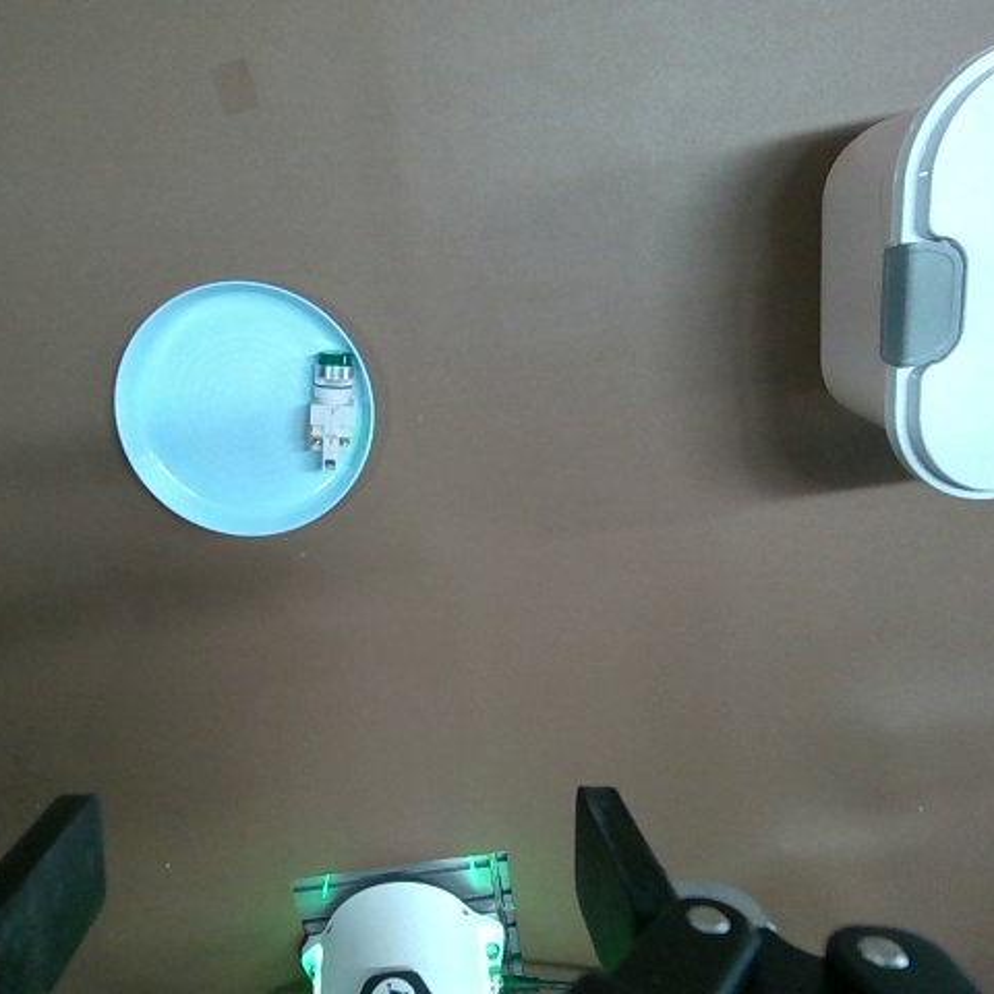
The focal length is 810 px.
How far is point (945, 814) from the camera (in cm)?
70.3
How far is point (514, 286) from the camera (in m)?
0.56
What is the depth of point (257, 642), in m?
0.65
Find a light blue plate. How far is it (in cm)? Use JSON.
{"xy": [214, 382], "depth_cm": 58.1}
